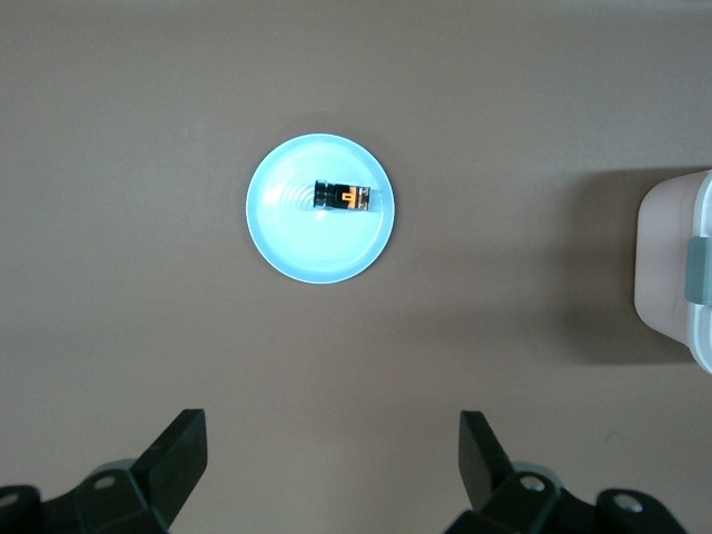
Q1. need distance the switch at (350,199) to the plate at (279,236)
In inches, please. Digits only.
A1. 4.3

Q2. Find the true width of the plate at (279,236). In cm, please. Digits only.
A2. 18.5

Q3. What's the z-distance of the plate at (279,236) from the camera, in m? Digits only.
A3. 0.554

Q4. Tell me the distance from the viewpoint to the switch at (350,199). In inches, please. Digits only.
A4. 20.3

